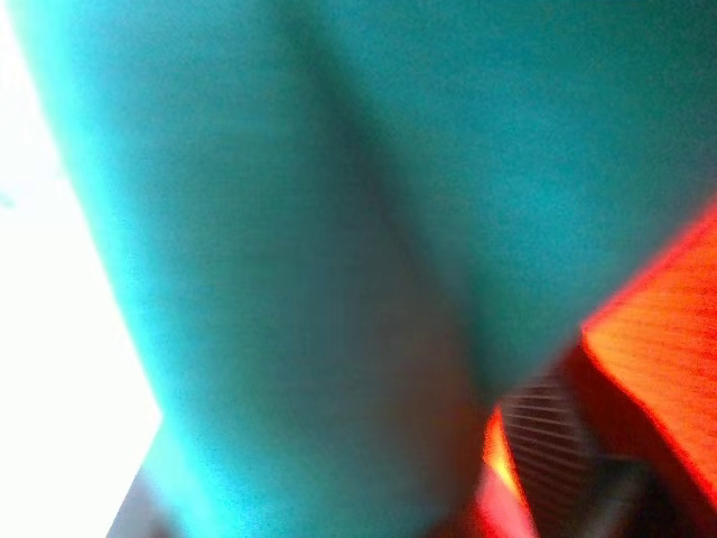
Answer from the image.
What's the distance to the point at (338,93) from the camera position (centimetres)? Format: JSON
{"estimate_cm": 6.8}
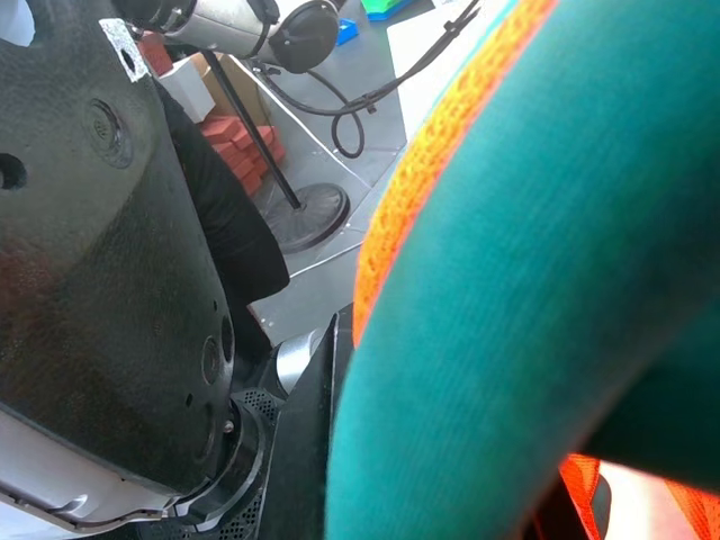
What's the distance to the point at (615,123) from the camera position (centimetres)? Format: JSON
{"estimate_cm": 4.5}
